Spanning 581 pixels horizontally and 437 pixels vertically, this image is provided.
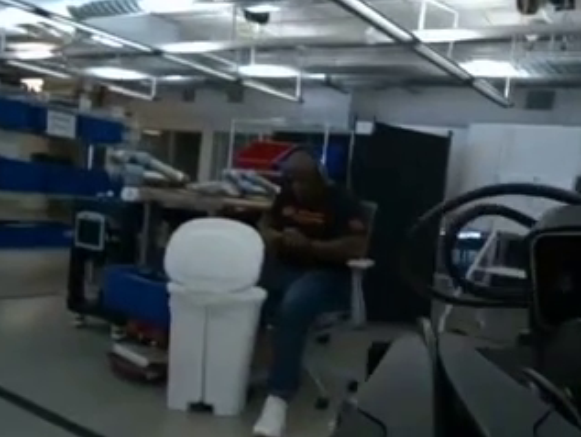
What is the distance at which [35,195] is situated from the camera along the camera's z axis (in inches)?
215.59

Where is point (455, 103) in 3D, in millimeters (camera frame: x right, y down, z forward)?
(1493, -1035, 5269)

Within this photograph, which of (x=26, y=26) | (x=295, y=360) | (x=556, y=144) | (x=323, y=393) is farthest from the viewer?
(x=26, y=26)

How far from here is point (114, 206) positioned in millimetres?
3887

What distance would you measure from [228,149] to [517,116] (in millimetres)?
2681

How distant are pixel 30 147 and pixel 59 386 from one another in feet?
9.903

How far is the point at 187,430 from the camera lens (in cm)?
262.1

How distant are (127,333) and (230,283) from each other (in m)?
1.106

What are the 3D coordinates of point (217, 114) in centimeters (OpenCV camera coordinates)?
(-66.3, -97.3, 592.0)

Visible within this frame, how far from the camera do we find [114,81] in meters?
6.083

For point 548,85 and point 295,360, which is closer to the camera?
point 295,360

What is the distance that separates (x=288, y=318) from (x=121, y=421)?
84.7 cm

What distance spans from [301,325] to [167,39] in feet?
12.684

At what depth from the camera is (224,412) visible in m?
2.839

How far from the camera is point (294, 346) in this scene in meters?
2.831

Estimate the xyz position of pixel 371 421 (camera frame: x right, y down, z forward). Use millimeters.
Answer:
(10, 25, 70)

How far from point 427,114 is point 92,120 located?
9.934 feet

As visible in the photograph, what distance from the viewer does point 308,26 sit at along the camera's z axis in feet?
17.669

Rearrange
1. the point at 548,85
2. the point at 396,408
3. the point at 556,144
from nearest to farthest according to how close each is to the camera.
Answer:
the point at 396,408 → the point at 556,144 → the point at 548,85

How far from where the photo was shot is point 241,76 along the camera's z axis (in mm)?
5841

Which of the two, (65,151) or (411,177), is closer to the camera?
(411,177)

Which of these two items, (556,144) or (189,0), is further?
(189,0)

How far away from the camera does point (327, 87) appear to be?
572.3 centimetres
